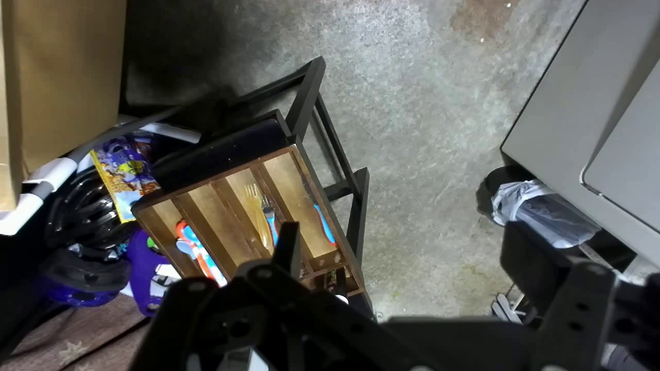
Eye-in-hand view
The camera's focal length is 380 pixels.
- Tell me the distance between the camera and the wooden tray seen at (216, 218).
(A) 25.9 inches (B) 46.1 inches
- A
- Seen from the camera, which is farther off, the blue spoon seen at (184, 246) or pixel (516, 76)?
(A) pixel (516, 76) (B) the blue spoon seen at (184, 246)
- A
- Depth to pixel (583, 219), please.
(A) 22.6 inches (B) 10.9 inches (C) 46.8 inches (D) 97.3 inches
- C
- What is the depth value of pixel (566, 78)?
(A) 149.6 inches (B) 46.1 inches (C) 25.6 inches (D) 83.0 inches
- B
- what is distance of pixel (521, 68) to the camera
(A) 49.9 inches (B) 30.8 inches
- A
